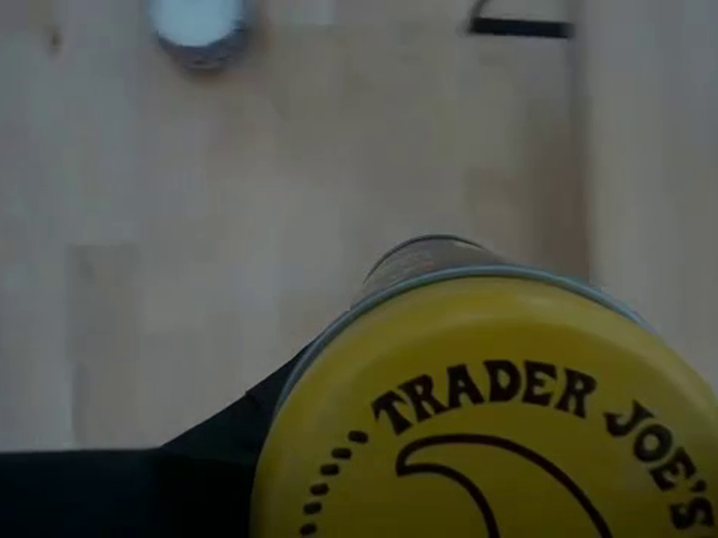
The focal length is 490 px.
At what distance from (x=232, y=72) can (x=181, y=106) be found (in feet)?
0.133

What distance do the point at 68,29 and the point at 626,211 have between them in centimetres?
35.4

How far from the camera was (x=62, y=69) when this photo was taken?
0.328 metres

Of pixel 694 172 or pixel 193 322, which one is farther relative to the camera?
pixel 193 322

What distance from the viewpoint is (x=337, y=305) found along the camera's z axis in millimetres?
326

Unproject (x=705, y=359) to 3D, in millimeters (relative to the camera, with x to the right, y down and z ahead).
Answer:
(145, 38, 189)

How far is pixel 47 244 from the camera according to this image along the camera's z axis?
1.055 ft

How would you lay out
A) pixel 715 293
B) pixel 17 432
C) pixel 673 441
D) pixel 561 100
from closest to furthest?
pixel 673 441 → pixel 715 293 → pixel 17 432 → pixel 561 100

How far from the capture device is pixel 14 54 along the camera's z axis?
328 mm

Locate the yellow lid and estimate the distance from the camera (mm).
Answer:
(495, 419), 49 mm

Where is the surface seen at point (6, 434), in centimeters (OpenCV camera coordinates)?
(-21.4, 10.1, 31.4)

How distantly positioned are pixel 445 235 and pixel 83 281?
9.27 inches

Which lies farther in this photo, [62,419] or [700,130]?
[62,419]

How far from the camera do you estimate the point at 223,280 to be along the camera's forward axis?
32.5 centimetres

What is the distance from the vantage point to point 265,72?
33.4cm

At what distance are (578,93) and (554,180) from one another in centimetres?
14.6

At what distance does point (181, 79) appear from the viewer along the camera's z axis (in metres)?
0.331

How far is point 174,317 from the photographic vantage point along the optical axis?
322 mm
